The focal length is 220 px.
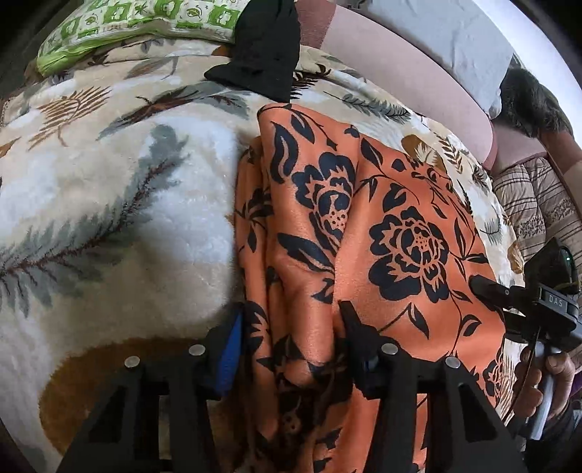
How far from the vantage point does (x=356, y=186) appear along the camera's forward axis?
0.445ft

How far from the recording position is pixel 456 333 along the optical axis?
4.14 inches

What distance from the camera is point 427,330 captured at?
105 millimetres

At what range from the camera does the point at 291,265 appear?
10.1 centimetres

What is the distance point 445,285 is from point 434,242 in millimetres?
32

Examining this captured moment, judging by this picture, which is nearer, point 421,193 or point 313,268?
point 313,268

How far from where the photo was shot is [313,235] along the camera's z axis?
0.348ft

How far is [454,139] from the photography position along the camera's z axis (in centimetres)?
43.8

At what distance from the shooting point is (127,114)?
0.14m

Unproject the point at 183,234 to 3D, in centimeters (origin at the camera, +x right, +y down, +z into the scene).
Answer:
(-5.8, -0.9, 11.2)

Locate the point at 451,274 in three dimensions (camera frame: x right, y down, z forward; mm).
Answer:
(120, 18, 134)

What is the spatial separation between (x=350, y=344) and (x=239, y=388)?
0.197 ft

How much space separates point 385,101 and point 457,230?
1.082 ft

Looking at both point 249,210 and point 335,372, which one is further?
point 249,210

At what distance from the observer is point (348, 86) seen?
0.32 meters

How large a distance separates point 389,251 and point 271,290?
0.238 ft

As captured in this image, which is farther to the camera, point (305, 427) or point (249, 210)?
point (249, 210)

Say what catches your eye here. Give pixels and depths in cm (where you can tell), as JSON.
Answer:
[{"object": "black garment", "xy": [262, 47]}, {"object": "green-and-white patterned pillow", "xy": [120, 26]}, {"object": "orange garment", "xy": [363, 226], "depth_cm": 12.6}, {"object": "plush leaf-patterned blanket", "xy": [108, 203], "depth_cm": 10.6}]
